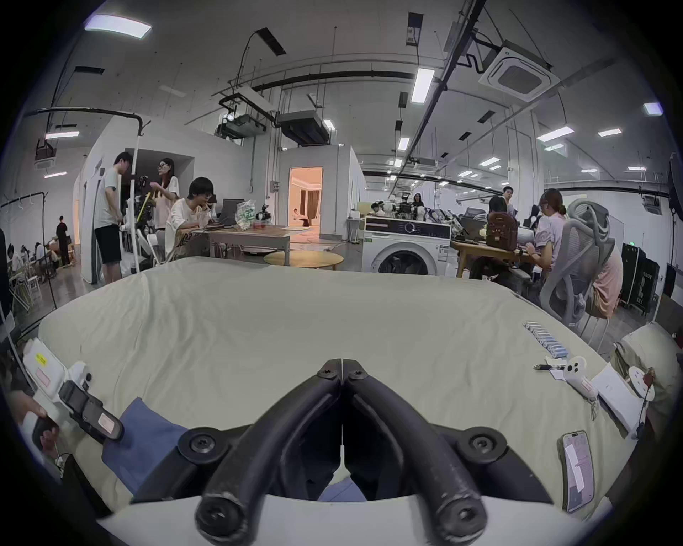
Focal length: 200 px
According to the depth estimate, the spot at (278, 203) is 6.15 meters from the camera.
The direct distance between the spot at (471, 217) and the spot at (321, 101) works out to 6.26 meters.
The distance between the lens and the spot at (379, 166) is 7.13 meters.
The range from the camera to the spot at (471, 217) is 2.04 meters.
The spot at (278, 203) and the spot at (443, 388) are 6.74 meters apart.
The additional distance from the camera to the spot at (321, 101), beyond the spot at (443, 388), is 4.78 meters.
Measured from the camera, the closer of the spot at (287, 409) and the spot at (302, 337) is the spot at (287, 409).
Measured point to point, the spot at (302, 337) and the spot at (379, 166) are 8.12 meters apart.
